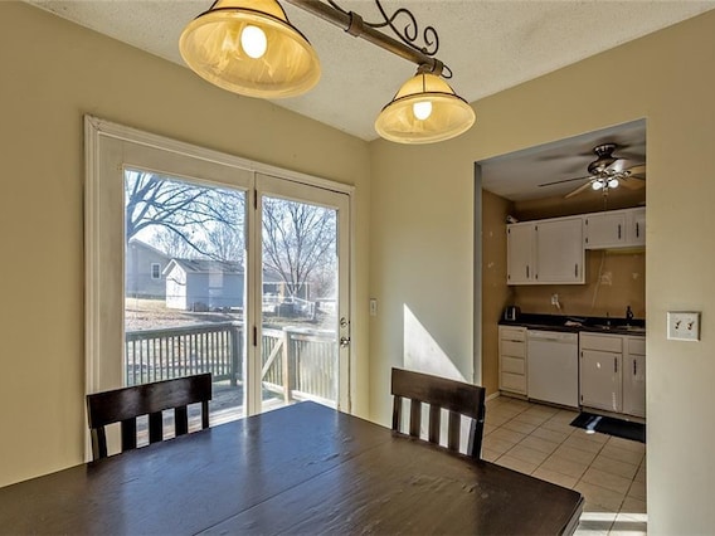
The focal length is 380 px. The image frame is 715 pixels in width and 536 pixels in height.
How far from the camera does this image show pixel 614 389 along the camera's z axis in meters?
3.76

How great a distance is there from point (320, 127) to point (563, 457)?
10.2 feet

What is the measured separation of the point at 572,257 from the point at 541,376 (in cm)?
137

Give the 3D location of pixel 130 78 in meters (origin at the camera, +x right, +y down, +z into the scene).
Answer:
(-1.12, -0.93, 1.90)

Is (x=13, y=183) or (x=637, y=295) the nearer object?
(x=13, y=183)

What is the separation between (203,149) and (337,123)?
1.06m

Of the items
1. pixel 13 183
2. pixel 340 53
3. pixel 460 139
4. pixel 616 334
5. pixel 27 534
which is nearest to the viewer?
pixel 27 534

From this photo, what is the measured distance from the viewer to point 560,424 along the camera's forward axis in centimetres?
366

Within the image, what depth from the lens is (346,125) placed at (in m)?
2.83

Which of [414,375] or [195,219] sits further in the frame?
[195,219]

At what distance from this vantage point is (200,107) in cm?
216

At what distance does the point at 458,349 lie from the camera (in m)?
2.52

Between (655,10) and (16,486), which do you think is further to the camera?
(655,10)

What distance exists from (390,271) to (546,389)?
100 inches

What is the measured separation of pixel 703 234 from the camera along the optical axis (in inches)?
64.6

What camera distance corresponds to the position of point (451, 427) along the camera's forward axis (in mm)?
1460

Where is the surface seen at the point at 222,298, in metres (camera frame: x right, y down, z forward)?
(-0.79, 0.18, 2.25)

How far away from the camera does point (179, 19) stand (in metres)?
1.72

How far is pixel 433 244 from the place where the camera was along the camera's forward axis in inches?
106

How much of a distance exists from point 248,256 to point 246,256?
0.6 inches

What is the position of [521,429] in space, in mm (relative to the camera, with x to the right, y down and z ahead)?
(1525, 1500, 3547)

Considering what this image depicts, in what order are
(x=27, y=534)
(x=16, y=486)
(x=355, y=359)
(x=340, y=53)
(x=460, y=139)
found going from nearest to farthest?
(x=27, y=534) < (x=16, y=486) < (x=340, y=53) < (x=460, y=139) < (x=355, y=359)

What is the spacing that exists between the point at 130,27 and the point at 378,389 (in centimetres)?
272
